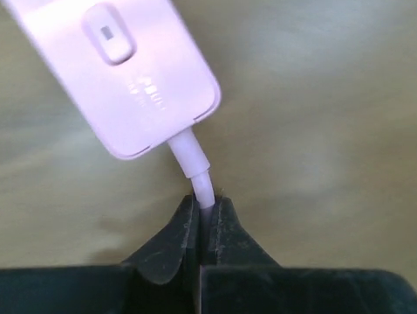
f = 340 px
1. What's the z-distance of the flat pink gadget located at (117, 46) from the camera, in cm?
That's 10.1 cm.
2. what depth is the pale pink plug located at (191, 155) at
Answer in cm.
Depth: 12.2 cm.
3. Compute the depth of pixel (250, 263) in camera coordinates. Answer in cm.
I'd say 7.8 cm.
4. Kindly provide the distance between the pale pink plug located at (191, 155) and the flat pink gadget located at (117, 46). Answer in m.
Roughly 0.043 m in a straight line.
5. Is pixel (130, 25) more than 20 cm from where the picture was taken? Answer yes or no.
No
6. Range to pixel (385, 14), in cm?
It's roughly 13.6 cm from the lens.
